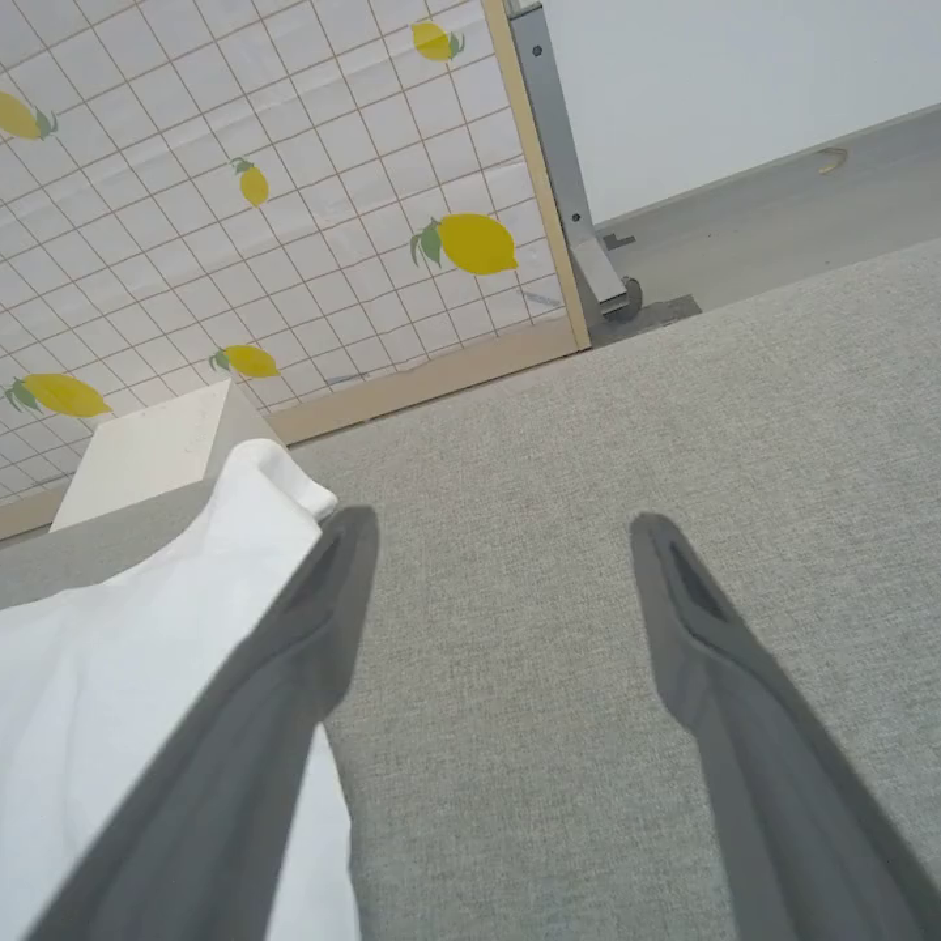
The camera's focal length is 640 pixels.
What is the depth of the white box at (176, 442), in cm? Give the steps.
Actual size ~ 25.7 cm
Endpoints: (72, 480), (261, 413)
Size in the image = sqrt((261 - 72)**2 + (480 - 413)**2) = 201 px
Distance from the camera = focal length * actual size / size in the image = 640 * 25.7 / 201 = 81.8 cm
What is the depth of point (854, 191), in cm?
91.4
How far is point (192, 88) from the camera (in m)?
0.625
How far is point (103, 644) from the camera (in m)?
0.239
